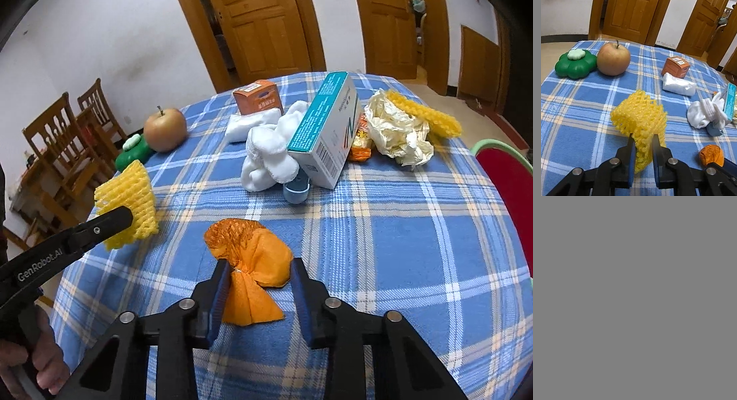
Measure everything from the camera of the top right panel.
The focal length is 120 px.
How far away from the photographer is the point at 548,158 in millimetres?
109

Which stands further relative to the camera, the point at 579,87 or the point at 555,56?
the point at 555,56

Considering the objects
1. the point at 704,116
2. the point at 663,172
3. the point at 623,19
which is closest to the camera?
the point at 663,172

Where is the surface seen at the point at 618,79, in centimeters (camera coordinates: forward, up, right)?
(24.4, 3.8, -4.2)

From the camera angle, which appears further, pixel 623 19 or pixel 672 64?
pixel 623 19

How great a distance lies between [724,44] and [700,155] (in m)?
2.424

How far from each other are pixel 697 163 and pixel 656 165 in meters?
0.117

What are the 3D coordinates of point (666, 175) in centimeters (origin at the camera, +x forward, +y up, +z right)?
(6.5, -4.8, 1.7)

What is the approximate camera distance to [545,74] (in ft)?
3.197

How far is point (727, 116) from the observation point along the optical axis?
0.156 meters

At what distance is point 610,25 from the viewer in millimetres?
1797

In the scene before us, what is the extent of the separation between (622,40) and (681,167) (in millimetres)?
2081

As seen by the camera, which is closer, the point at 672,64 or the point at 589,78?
the point at 589,78

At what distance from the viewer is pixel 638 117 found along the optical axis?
109 millimetres

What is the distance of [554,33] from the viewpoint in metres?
1.378

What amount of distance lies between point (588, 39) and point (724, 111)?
187.9 cm

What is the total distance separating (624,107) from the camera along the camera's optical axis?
0.122 m

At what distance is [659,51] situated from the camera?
0.392 metres

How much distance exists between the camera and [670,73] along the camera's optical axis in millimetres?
271

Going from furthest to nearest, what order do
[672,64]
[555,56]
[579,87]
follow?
[555,56] > [672,64] > [579,87]

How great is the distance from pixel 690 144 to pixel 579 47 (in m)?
0.368

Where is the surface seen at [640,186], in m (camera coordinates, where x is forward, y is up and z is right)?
(0.117, -0.101, 0.001)

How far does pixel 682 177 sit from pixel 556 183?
0.132 meters
